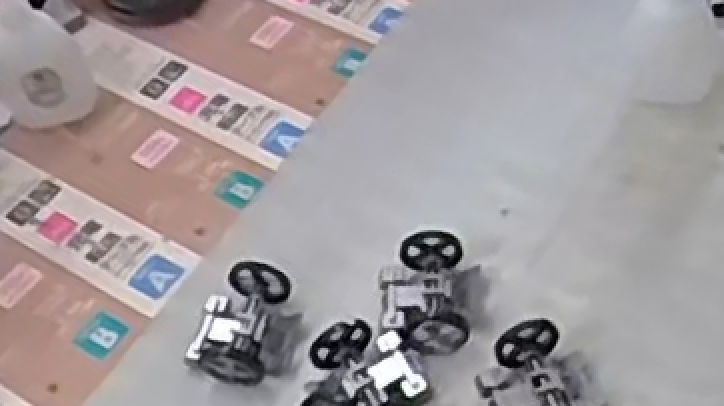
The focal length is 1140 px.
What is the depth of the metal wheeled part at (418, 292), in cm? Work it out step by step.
Edges: (426, 229), (426, 354)
True size ≈ 5.5 cm
Apparent size = 354 − 229 = 125 px
Depth = focal length × true size / apparent size = 1140 × 5.5 / 125 = 50.2 cm
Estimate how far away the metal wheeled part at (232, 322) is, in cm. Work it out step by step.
Edges: (268, 263), (222, 381)
True size ≈ 5.5 cm
Apparent size = √((268 − 222)² + (381 − 263)²) = 127 px
Depth = focal length × true size / apparent size = 1140 × 5.5 / 127 = 49.4 cm
